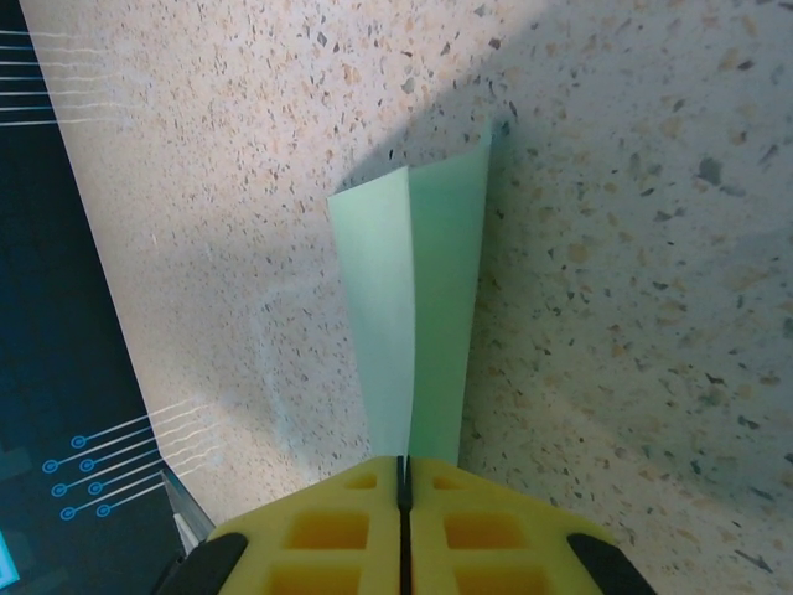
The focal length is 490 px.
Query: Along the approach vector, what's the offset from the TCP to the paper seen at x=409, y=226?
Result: Estimated 47 mm.
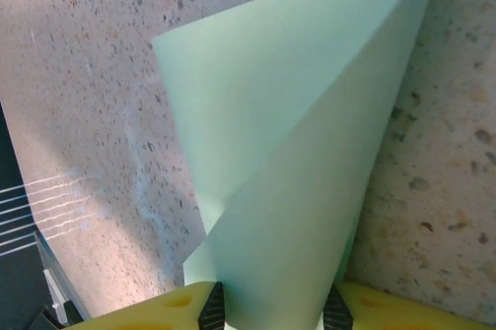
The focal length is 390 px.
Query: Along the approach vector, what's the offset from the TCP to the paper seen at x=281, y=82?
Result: Estimated 18 mm.
